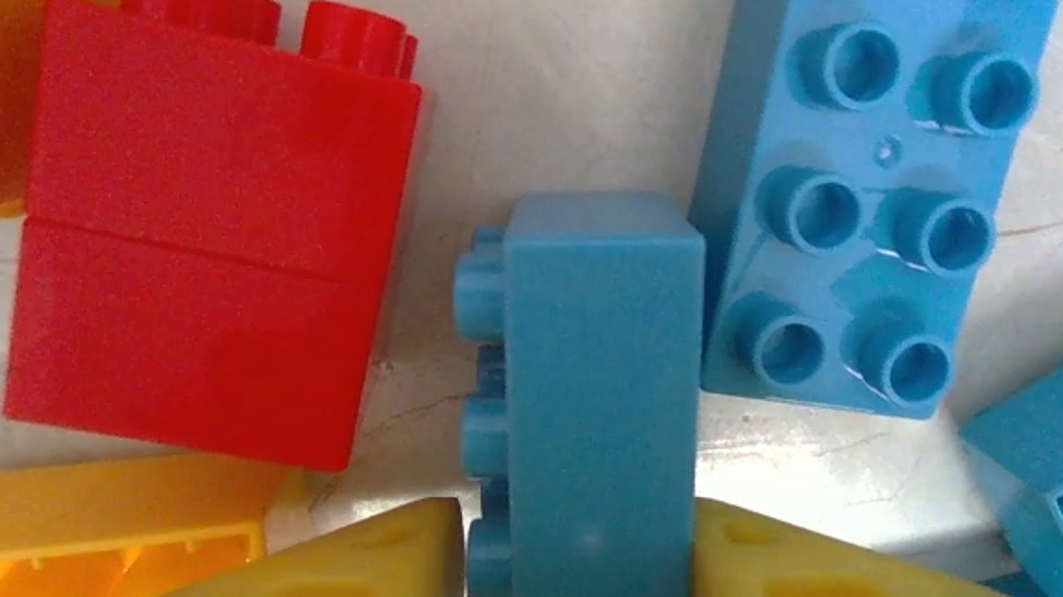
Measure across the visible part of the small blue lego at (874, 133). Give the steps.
Actual span: about 3.5 cm
Endpoints: (715, 92), (1005, 168)
Apparent span = sqrt((1005 - 715)^2 + (168 - 92)^2) = 300 px
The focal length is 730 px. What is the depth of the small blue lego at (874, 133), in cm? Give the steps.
Depth = focal length * actual span / apparent span = 730 * 3.5 / 300 = 8.5 cm
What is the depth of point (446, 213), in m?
0.098
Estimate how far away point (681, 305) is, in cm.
6.9
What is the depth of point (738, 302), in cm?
8.4
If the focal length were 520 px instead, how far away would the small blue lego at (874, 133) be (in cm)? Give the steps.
Depth = focal length * actual span / apparent span = 520 * 3.5 / 300 = 6.1 cm
